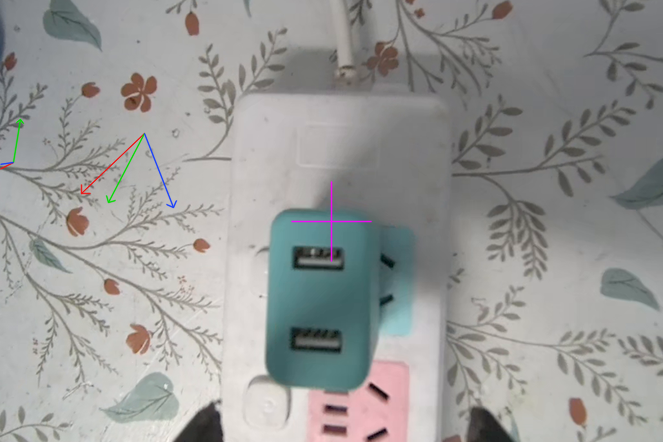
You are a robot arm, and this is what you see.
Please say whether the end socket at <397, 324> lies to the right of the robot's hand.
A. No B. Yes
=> B
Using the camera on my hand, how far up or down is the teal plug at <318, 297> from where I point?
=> up by 0.7 inches
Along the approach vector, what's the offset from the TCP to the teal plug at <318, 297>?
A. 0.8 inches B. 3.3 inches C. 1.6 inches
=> A
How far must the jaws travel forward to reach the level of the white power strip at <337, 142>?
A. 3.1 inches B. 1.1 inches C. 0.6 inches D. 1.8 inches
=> A
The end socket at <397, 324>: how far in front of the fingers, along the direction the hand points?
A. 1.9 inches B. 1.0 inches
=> A
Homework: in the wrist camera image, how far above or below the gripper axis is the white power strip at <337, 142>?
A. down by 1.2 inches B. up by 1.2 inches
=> B
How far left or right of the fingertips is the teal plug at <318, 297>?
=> left by 0.2 inches
